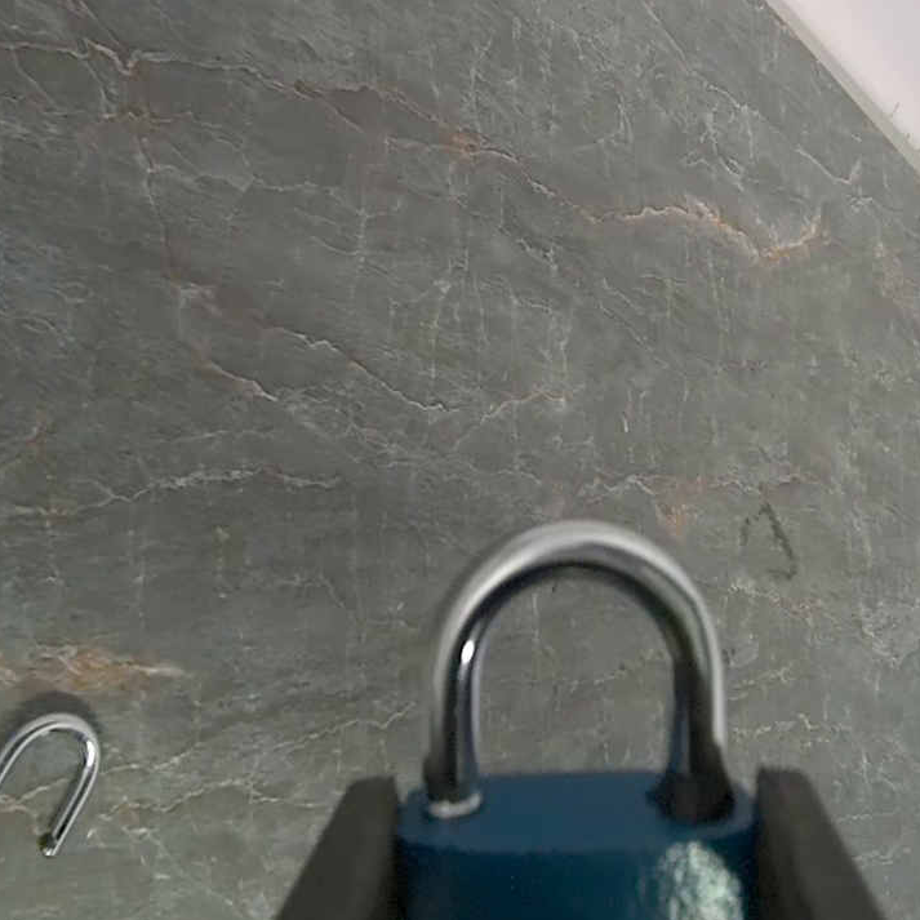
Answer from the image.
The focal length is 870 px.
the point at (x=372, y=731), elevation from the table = 0.0 centimeters.
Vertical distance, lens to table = 26.6 centimeters.
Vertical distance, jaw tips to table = 18.9 centimeters.
